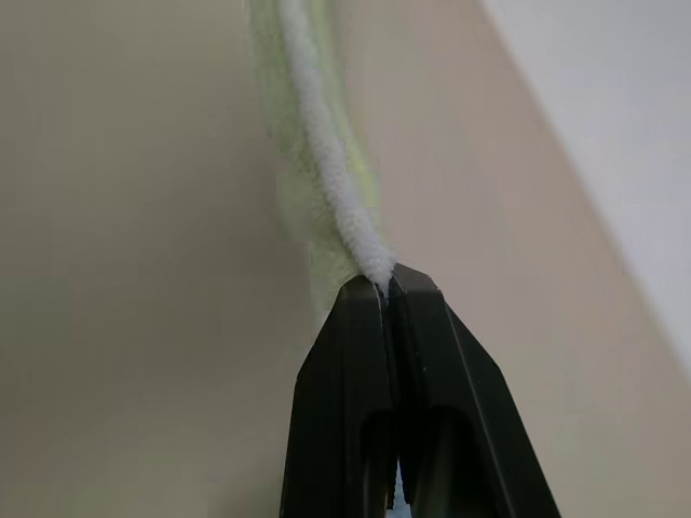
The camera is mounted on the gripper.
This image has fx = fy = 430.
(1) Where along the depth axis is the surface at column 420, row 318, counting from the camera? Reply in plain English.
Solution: Maybe 6.9 cm.
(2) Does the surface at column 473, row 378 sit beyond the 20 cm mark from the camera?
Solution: No
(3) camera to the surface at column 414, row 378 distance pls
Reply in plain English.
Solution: It's 6.3 cm away.
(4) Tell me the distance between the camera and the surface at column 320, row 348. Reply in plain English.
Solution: Close to 6.9 cm.
